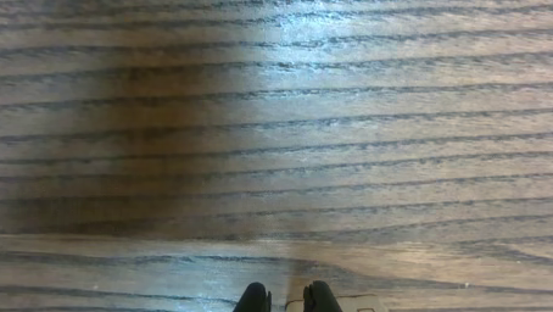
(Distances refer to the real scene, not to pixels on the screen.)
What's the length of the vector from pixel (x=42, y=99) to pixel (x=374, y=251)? 9.9 centimetres
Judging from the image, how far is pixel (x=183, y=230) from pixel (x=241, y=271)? 2.1 centimetres
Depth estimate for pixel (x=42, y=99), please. 9.6 centimetres
